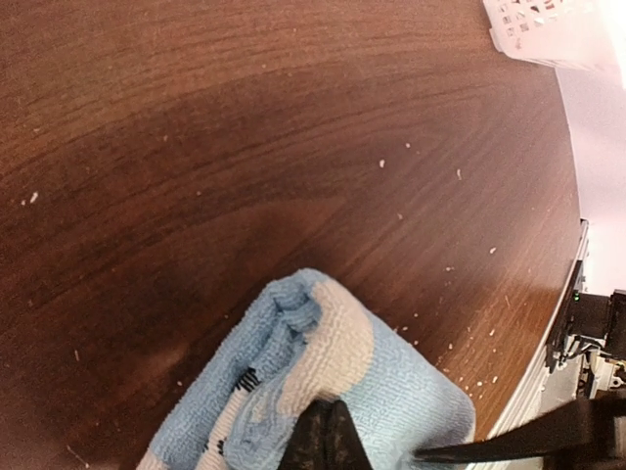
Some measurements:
**Question:** When the white basket located at (558, 33) is dragged toward the photo's centre, which side of it trails, left or right?
**Answer:** right

**Question:** If the image is split into two equal columns numbered 0 and 1 from the right, which holds the white basket located at (558, 33), column 1 or column 0?
**Answer:** column 0

